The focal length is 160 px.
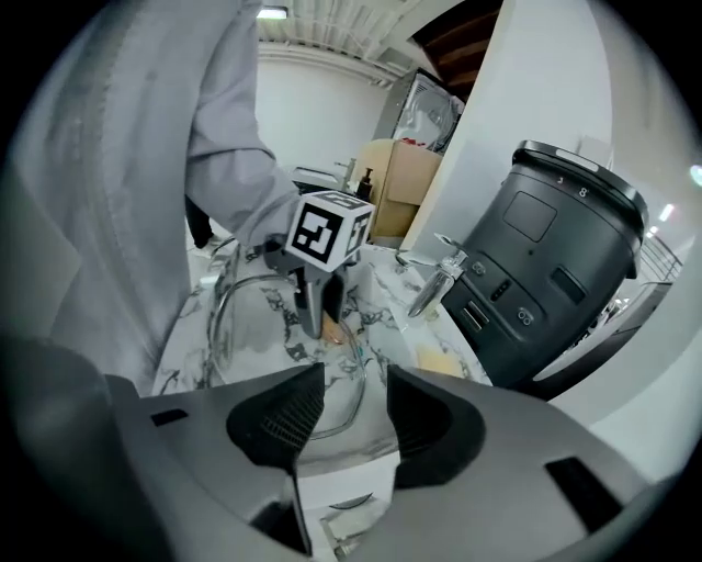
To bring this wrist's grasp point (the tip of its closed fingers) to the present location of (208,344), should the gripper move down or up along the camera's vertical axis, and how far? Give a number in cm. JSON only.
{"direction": "down", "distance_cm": 3.0}

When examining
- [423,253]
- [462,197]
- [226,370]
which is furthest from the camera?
[423,253]

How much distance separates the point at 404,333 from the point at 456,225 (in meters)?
0.744

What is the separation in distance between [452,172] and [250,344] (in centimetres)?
91.5

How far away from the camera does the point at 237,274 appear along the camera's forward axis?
0.305 meters

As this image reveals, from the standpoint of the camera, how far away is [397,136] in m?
1.119

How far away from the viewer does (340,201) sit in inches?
6.52

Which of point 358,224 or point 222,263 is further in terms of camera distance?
point 222,263

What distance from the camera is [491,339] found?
45.7 centimetres

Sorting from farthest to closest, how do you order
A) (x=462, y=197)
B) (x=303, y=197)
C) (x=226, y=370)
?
(x=462, y=197) → (x=226, y=370) → (x=303, y=197)

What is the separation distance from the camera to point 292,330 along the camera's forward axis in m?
0.369

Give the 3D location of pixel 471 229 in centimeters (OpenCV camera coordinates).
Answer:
(65.4, -30.5, 78.9)

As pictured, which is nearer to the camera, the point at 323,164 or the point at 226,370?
the point at 226,370

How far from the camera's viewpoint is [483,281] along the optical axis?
507mm

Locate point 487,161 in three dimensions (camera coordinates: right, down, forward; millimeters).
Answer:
(619, -569, 536)

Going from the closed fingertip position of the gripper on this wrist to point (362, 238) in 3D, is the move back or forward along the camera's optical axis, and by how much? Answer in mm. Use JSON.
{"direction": "forward", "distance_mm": 93}

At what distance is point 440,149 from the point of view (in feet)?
4.021

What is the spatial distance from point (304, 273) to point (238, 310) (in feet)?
0.825

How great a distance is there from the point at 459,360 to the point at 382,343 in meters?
0.163

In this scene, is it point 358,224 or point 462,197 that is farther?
point 462,197

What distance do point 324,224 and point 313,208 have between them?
0.022m

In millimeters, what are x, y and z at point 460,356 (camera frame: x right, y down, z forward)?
(192, 130, 257)

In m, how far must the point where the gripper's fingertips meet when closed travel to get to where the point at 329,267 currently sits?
0.095

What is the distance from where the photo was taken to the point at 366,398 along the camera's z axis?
0.304 metres

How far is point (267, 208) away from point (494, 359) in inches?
28.81

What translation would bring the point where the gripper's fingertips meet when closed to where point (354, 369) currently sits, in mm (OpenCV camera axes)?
(8, 138, 241)

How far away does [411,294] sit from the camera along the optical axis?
394mm
